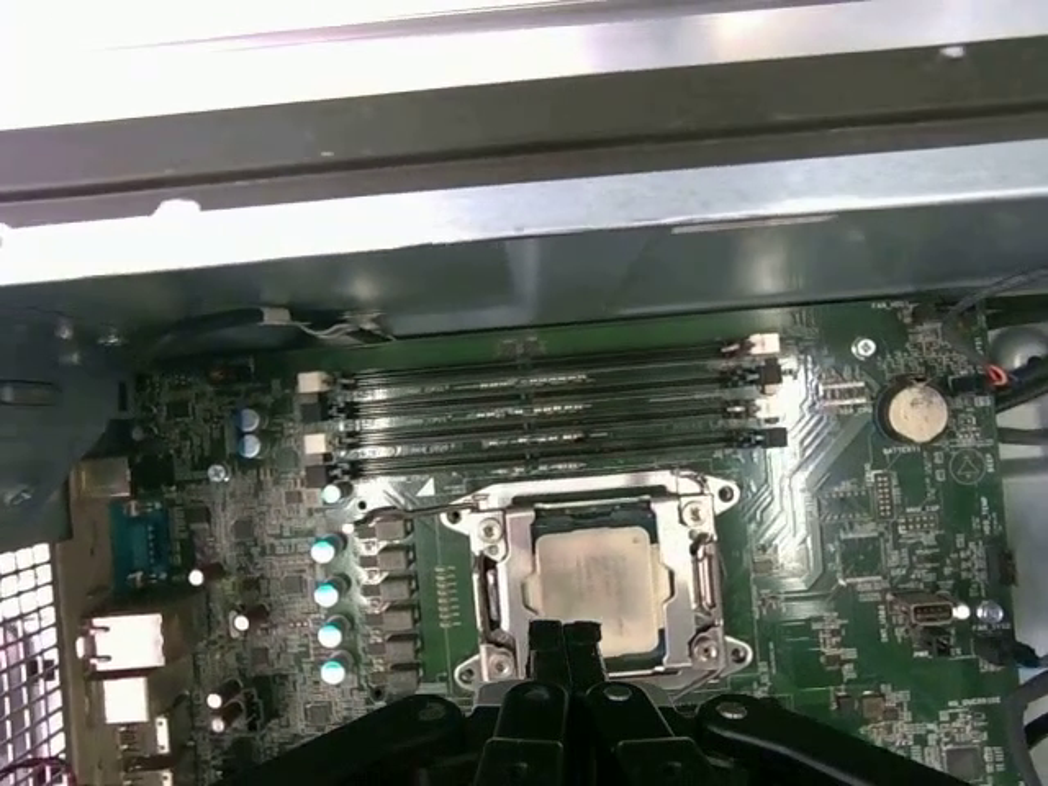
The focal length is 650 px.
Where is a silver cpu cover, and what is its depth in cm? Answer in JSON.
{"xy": [631, 577], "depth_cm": 21.6}
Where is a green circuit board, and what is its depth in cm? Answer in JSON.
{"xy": [853, 516], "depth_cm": 22.3}
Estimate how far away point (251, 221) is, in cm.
7.8
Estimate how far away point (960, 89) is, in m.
0.076
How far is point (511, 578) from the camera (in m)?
0.218
